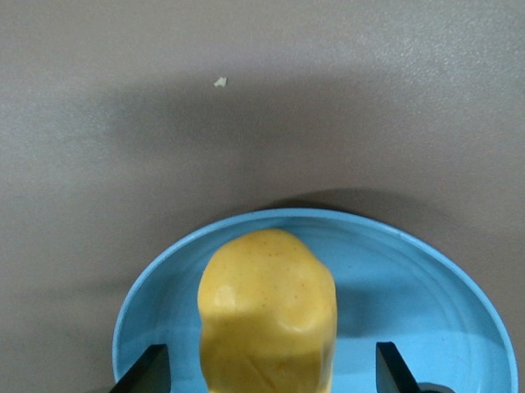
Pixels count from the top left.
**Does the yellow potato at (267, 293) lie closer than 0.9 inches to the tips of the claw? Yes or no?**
No

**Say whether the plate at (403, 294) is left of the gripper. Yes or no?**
No

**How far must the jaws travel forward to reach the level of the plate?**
0.4 inches

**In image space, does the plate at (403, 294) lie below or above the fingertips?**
Above

